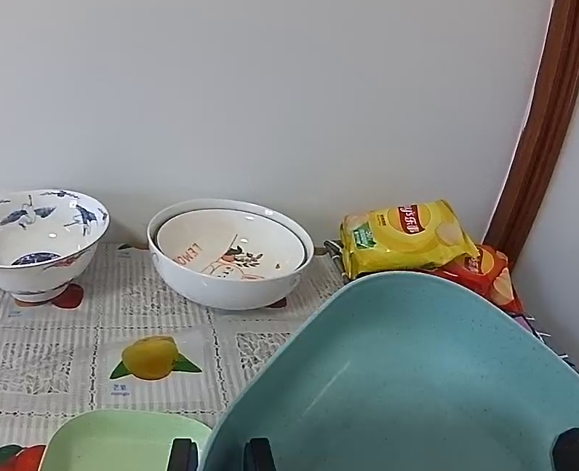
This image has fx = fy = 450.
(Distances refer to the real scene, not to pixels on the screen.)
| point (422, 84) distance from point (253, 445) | 63.9 centimeters |
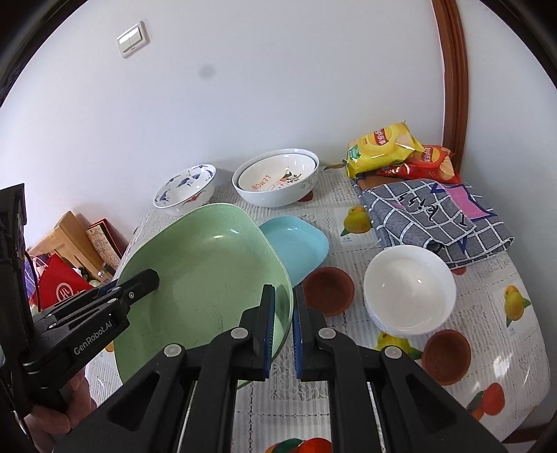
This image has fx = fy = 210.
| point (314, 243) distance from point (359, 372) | 30.4 centimeters |
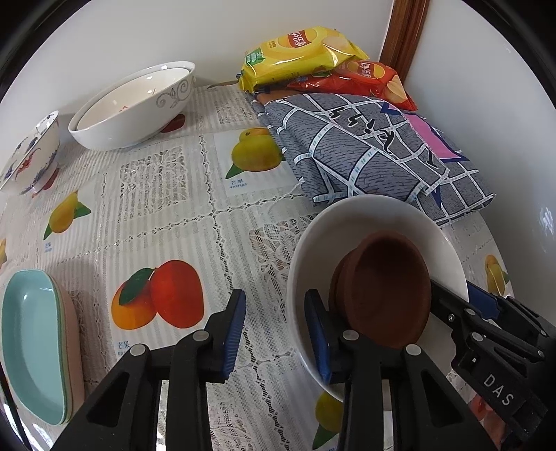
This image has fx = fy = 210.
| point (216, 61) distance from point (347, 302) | 42.6 centimeters |
